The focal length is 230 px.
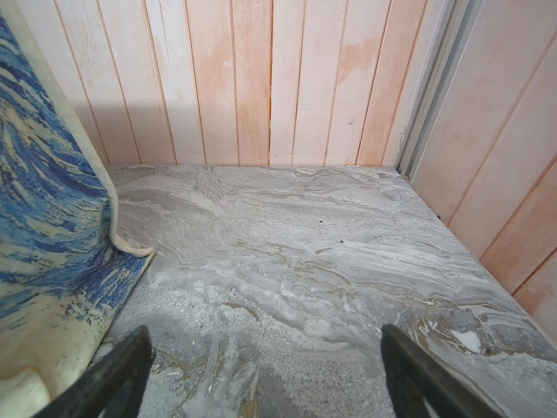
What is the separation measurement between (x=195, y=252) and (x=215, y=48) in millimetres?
327

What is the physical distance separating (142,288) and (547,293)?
1.432 feet

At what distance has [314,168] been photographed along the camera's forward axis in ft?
1.54

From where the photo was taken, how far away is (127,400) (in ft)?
0.26

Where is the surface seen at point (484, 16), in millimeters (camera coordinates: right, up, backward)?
(287, 251, -334)

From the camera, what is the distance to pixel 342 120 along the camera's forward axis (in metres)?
0.45

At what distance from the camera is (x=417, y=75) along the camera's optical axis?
411 millimetres

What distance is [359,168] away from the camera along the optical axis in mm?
473

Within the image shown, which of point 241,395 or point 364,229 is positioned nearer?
point 241,395

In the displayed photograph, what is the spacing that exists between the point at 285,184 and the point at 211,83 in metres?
0.22

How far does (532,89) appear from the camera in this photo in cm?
28.4

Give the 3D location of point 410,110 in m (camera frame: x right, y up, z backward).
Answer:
(0.245, 0.170, -0.441)

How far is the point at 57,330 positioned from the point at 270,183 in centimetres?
31.4

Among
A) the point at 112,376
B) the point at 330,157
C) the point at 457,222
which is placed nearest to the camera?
the point at 112,376

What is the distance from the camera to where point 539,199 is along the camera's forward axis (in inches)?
10.92

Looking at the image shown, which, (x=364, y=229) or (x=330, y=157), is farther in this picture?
(x=330, y=157)

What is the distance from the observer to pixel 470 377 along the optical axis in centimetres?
18.6
